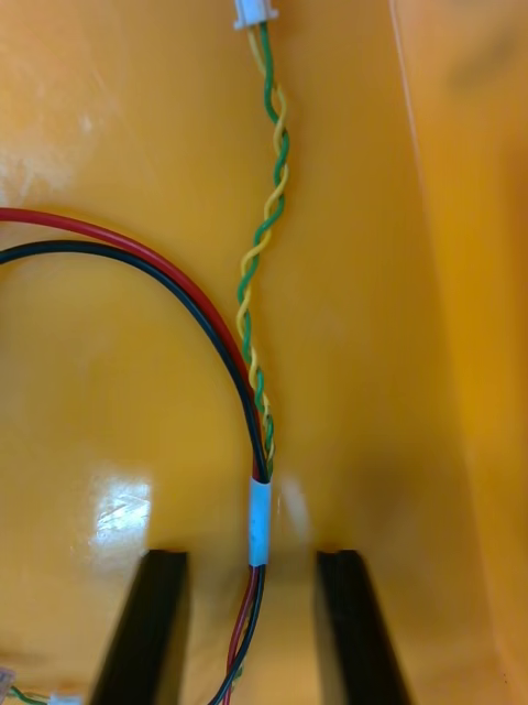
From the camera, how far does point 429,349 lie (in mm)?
95

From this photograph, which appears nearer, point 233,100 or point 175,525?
point 233,100

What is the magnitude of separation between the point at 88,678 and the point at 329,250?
136mm

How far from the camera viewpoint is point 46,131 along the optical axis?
7.8 centimetres

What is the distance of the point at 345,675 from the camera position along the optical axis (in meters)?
0.075

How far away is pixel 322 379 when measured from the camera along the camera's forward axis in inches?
3.80

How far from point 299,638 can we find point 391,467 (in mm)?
61

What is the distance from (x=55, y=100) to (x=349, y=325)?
0.070 m

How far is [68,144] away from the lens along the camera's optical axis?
7.9 centimetres

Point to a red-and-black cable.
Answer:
(259, 523)

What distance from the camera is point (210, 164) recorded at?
3.21 inches

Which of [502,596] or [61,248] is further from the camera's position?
[502,596]

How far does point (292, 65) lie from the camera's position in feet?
0.250

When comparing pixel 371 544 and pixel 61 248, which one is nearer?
pixel 61 248

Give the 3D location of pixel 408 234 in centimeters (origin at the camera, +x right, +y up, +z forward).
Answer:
(3.1, 2.4, 8.7)

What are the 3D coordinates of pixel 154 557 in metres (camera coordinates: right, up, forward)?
(-0.025, -0.051, 0.107)

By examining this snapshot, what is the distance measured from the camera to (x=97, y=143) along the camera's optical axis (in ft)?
0.261

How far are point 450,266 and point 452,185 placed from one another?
0.016 m
